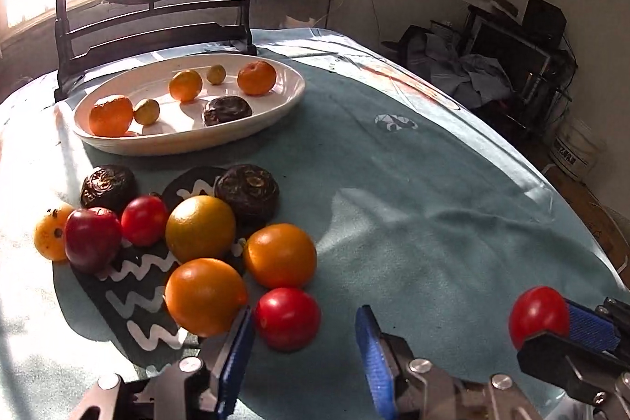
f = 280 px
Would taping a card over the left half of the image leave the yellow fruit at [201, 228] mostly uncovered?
no

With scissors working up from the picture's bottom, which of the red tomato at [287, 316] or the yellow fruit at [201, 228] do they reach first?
the red tomato

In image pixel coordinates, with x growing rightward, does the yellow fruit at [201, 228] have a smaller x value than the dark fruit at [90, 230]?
no

